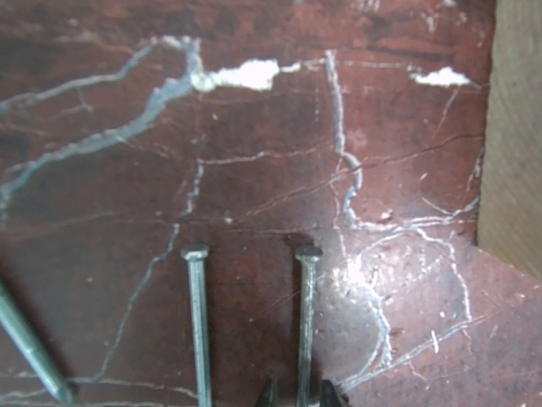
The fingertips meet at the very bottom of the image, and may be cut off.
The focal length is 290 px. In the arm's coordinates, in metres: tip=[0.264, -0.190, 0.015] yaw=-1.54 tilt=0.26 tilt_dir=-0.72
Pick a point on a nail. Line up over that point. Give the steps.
Nail: pixel (306, 321)
Going straight down, the gripper lands at: (296, 392)
Gap right in the image ≈ 0.004 m
Gap up in the image ≈ 0.024 m
Image right, in the arm's axes = (cos(yaw), sin(yaw)) = (cos(-1.54), sin(-1.54)) = (0.031, -1.000)
Image up, in the arm's axes = (-sin(yaw), cos(yaw)) = (1.000, 0.031)
Move = gap right × image right + gap up × image up = 0.004 × (0.031, -1.000) + 0.024 × (1.000, 0.031) = (0.024, -0.003) m
New position = tip + move = (0.264, -0.190) + (0.024, -0.003) = (0.288, -0.193) m
Distance to move = √(0.024² + (-0.003)²) = 0.024 m
Already lined up (within 0.02 m)? 0.024 ≥ 0.02, so no
